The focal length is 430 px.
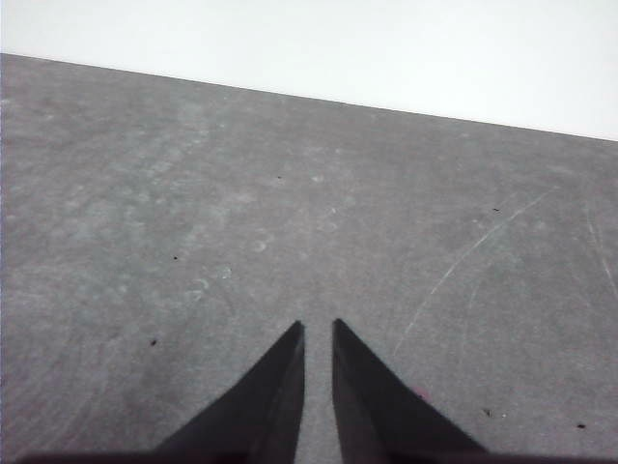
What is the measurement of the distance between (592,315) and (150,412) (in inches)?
12.15

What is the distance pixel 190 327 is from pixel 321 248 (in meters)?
0.127

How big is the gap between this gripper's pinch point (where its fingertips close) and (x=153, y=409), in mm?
145

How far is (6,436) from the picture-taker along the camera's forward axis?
0.203 m

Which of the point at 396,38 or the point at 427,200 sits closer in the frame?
the point at 427,200

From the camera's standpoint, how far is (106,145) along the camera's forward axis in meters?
0.473

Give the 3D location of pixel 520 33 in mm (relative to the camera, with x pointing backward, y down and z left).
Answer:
(-609, -275, -284)

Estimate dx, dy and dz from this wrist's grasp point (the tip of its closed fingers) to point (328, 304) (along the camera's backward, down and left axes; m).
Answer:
(-0.180, 0.021, -0.007)

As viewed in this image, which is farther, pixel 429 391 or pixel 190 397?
pixel 429 391

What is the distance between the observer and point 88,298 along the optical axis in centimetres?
28.3

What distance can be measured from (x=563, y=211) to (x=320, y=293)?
30.6 centimetres

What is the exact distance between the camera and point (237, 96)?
0.664 meters

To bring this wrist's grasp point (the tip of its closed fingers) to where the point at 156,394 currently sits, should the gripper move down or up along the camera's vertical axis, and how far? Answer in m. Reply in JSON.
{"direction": "down", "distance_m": 0.057}

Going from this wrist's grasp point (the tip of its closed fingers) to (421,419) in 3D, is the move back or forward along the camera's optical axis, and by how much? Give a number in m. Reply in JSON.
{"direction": "back", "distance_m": 0.049}

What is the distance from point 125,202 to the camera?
15.03 inches

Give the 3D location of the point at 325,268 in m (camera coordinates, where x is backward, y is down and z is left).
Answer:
(-0.337, 0.029, -0.007)

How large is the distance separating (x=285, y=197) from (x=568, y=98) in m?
0.490

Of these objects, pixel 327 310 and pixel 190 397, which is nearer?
pixel 190 397

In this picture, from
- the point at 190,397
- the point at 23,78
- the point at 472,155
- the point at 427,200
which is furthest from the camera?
the point at 23,78

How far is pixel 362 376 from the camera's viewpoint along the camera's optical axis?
89 millimetres

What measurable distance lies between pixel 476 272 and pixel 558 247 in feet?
0.337

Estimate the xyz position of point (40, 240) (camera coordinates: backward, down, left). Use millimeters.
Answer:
(-326, 7, 206)

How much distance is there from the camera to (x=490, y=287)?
339mm

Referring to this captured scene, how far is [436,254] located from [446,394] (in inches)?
5.57

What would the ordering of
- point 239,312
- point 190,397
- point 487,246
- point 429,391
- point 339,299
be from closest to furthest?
point 190,397 → point 429,391 → point 239,312 → point 339,299 → point 487,246

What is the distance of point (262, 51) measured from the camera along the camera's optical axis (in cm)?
66.4

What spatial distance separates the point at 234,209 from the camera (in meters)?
0.394
